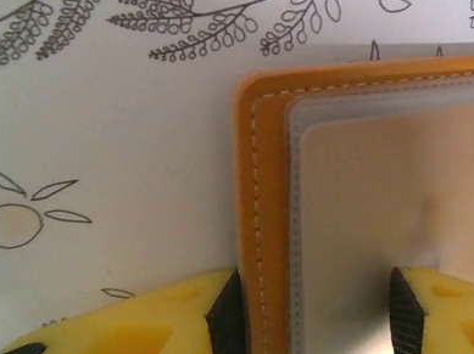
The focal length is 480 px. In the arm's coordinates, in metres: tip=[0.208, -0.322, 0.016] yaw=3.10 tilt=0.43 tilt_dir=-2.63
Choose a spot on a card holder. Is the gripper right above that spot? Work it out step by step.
Card holder: at (305, 123)
Where the gripper would land: (316, 288)
Error right in the picture ≈ -0.002 m
Error up in the picture ≈ 0.034 m
Picture right, in the arm's axes = (cos(yaw), sin(yaw)) = (cos(3.10), sin(3.10)) = (-0.999, 0.042)
Picture up, in the arm's axes = (-sin(yaw), cos(yaw)) = (-0.042, -0.999)
Move = error right × picture right + error up × picture up = -0.002 × (-0.999, 0.042) + 0.034 × (-0.042, -0.999) = (0.001, -0.034) m
Target = tip + move = (0.208, -0.322) + (0.001, -0.034) = (0.209, -0.356) m
Length of the move = √(0.001² + (-0.034)²) = 0.034 m
Lined up (within 0.02 m)? 0.034 ≥ 0.02, so no
